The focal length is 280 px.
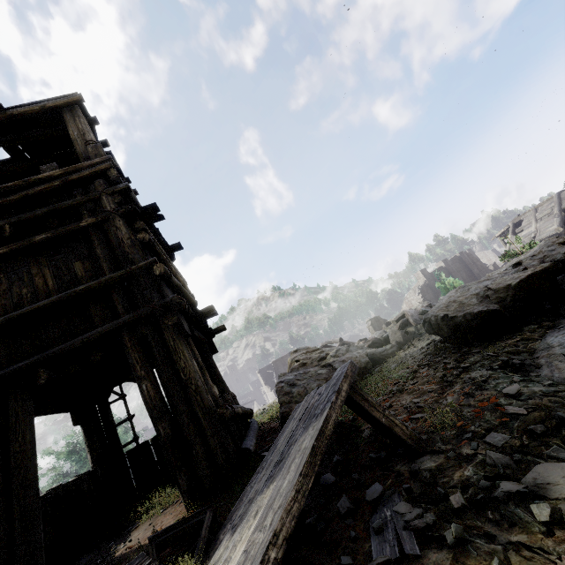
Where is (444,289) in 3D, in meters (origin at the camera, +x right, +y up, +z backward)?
(15.12, -0.62, -26.36)

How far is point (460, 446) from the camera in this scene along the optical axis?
2.19 meters

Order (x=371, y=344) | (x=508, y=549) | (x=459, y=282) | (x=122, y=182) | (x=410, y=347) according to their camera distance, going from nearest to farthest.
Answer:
(x=508, y=549) → (x=122, y=182) → (x=410, y=347) → (x=371, y=344) → (x=459, y=282)

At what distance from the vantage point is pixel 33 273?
16.6ft

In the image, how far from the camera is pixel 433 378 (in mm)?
3871

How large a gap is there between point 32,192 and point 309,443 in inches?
268

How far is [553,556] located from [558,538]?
0.37 feet

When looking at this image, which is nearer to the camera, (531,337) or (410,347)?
(531,337)

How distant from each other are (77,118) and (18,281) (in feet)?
13.9

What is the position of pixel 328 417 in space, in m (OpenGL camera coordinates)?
(0.34, -1.00, -2.10)

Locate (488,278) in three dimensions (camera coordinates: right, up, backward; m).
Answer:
(3.85, 0.07, -5.28)

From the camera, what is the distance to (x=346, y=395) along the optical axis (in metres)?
2.28

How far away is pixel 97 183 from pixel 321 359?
6616mm

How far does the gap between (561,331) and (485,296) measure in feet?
4.05

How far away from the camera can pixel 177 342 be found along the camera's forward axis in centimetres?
470

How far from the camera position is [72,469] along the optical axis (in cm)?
3162

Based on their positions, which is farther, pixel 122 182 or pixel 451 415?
pixel 122 182

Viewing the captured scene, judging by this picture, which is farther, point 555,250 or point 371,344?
point 371,344

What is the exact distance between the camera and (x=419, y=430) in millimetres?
2674

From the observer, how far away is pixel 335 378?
2525 millimetres

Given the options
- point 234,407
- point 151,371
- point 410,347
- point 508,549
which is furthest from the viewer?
point 410,347

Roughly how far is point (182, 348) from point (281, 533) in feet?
11.7

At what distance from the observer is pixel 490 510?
1.57 metres
